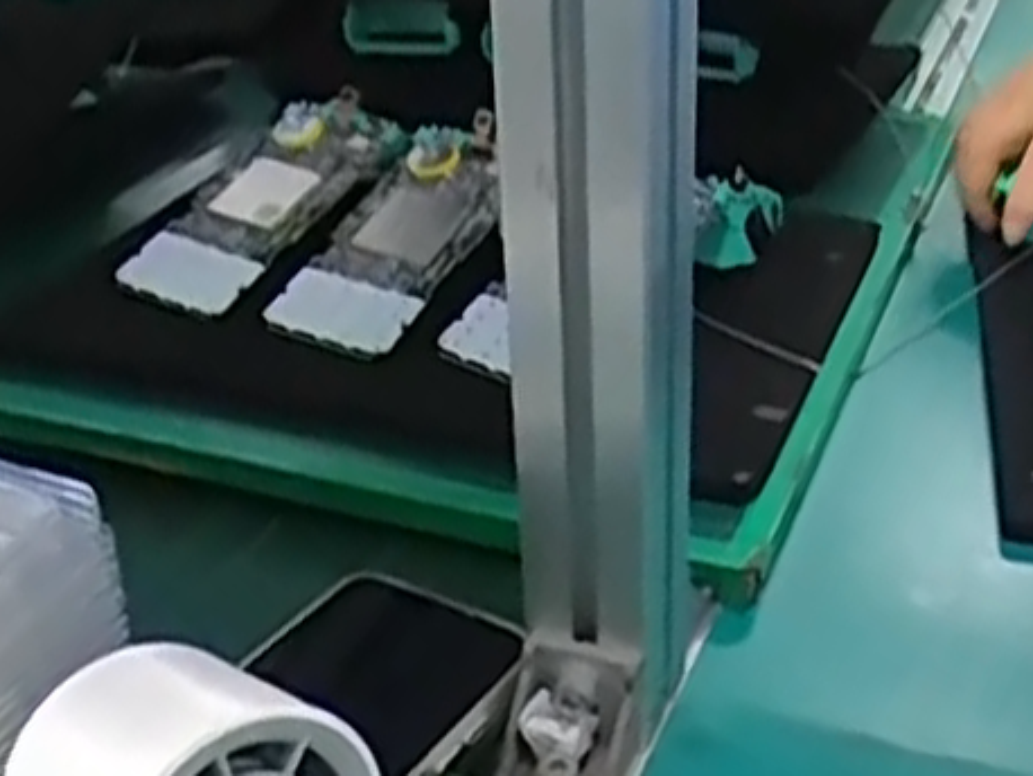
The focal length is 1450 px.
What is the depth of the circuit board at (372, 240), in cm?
63.8
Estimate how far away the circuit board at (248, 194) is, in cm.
66.4
